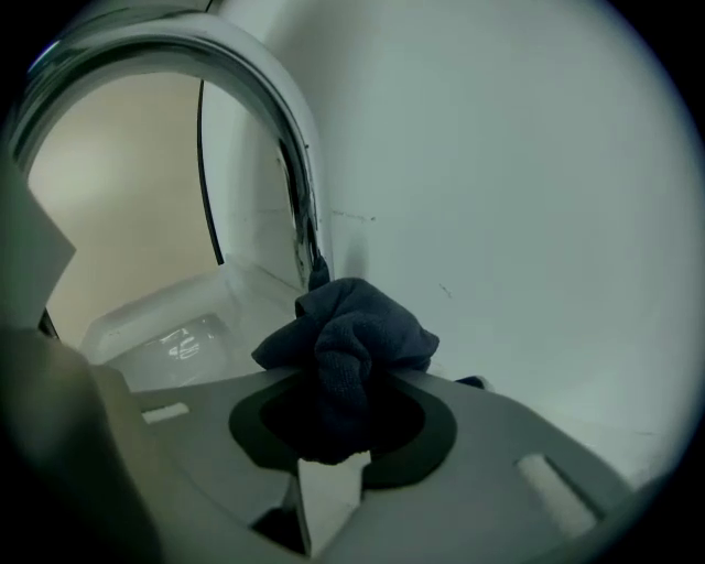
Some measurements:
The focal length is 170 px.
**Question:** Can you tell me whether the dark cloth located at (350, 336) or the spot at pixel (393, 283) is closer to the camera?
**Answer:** the dark cloth located at (350, 336)

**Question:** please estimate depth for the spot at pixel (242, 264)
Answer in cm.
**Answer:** 42.6 cm

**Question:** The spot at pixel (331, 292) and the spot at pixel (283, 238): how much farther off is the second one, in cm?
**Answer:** 18.2 cm

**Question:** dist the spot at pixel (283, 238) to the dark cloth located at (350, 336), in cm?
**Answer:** 25.4 cm

